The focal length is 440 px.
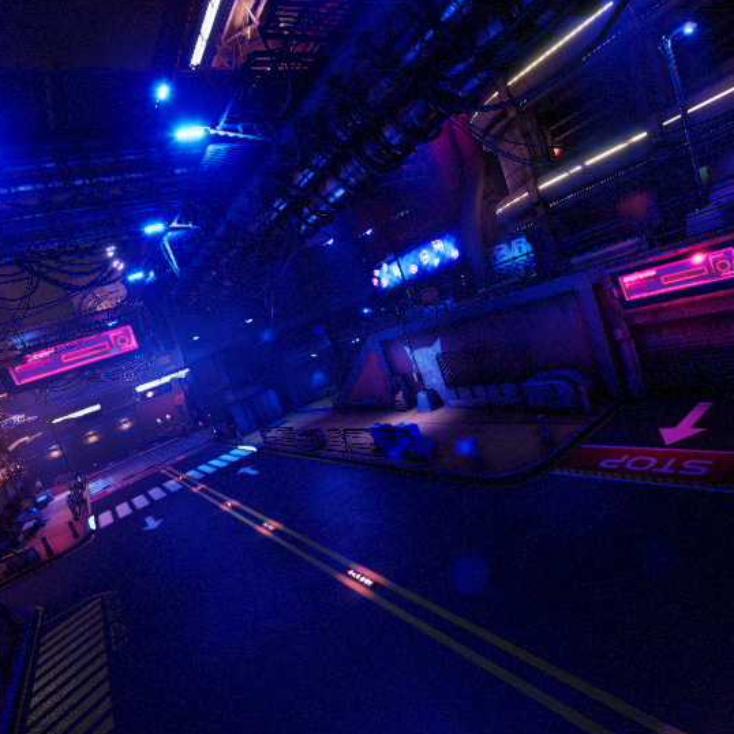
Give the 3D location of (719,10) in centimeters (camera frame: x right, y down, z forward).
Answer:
(1177, -1190, 1554)

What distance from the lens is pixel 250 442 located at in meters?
32.1

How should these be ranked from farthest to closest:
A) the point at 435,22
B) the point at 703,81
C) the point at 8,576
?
the point at 8,576, the point at 703,81, the point at 435,22

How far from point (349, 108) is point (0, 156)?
18.0m

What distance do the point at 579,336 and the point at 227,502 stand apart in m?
16.7

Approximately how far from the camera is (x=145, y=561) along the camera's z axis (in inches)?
658

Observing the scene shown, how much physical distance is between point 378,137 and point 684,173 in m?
12.0

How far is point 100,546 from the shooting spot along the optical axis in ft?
67.9

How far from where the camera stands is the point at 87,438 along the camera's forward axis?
65173 mm

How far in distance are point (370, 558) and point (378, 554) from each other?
24cm

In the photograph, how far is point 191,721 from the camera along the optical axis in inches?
313

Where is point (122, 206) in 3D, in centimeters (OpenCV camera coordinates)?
(-1312, -852, 2323)

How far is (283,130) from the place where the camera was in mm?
14292

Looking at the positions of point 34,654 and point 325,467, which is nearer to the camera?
point 34,654

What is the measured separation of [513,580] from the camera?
28.9 ft

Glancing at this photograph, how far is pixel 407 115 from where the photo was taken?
1308cm

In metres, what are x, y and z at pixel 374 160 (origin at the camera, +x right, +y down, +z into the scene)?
(0.22, -6.89, 14.93)

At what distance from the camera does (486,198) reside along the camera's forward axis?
34.3 meters

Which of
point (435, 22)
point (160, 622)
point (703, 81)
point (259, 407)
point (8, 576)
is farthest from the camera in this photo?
point (259, 407)

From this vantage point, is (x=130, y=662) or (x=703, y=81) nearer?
(x=130, y=662)

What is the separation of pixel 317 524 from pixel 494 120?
20447 mm

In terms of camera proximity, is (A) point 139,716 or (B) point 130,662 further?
(B) point 130,662

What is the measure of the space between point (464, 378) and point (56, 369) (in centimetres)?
4494
